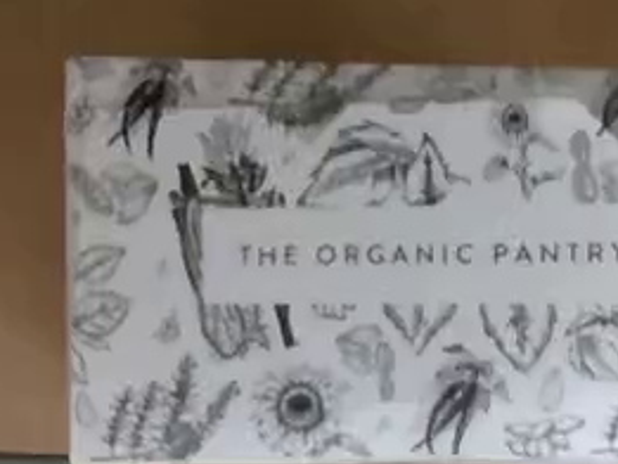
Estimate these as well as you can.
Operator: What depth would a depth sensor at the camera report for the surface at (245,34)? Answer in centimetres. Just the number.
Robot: 40.6
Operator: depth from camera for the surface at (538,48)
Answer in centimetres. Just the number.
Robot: 40.9
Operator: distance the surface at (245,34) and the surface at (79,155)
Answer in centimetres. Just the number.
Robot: 19.5
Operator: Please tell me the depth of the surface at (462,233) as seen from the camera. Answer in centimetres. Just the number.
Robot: 21.3
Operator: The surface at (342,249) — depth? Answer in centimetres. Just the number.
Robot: 21.4
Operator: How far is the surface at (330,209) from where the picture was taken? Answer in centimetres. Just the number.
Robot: 21.4
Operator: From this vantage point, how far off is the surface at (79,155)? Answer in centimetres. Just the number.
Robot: 21.7
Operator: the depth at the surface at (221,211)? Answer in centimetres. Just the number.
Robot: 21.5
